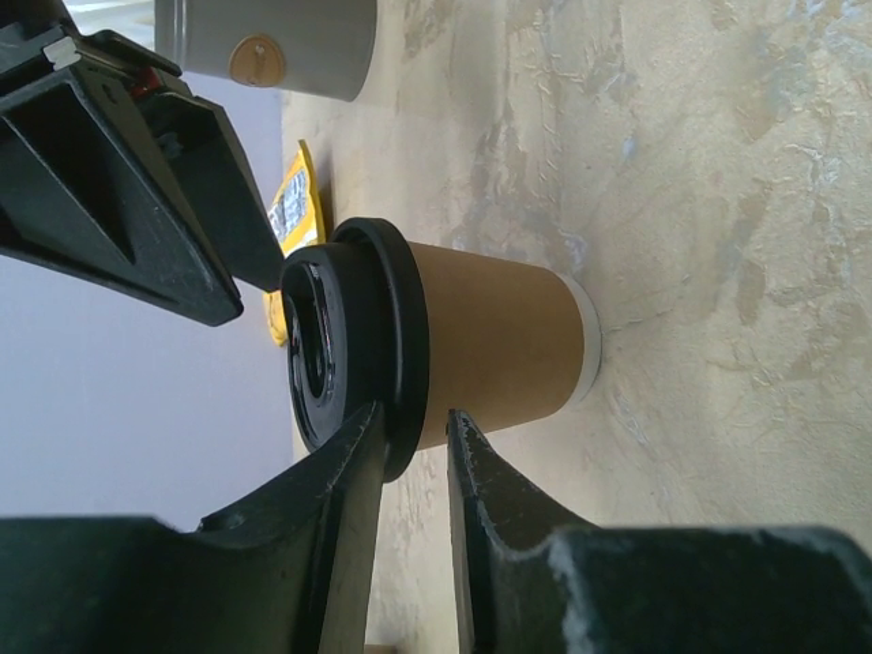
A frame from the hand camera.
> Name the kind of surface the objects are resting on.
A mottled beige surface with worn, glossy patches
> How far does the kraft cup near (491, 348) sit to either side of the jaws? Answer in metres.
right: 0.024 m
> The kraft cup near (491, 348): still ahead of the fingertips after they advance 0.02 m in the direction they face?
yes
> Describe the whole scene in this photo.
A brown paper cup with a black lid stands on a mottled beige surface, and the view is turned sideways. Black gripper parts reach in from the left and bottom edges, close to the cup's lid. A grey container with a round brown patch and a yellow packet are also in view, with a plain pale grey-lilac area behind.
